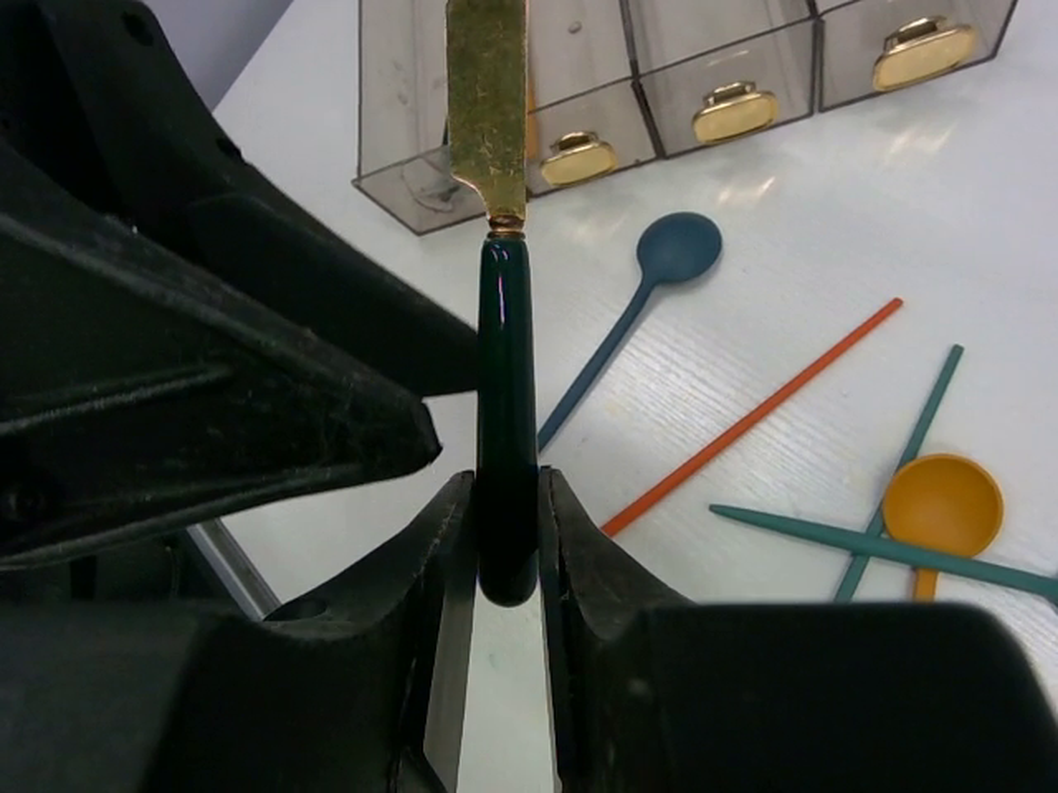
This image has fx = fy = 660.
With only the camera's flash lighting them and equally reflective surfaces, which should I tell someone will look dimmer, the dark green knife handle at <505, 488> or the blue spoon at <678, 248>?
Answer: the blue spoon
Would an on-camera flash light the blue spoon at <678, 248> less strongly than the dark green knife handle at <505, 488>?
Answer: yes
Which way would a fan aimed from the dark green knife handle at <505, 488> at the orange stick at <751, 420> push the air, left or right as seen by the camera?
Answer: right
If y coordinates were measured upward from the bottom edge of the photo, which of the teal utensil at <876, 527> or the blue spoon at <678, 248> would have the smaller y?
Answer: the teal utensil
Coming at the dark green knife handle at <505, 488> from the side opposite the blue spoon at <678, 248>: is that the left or right in the camera image?
Answer: left
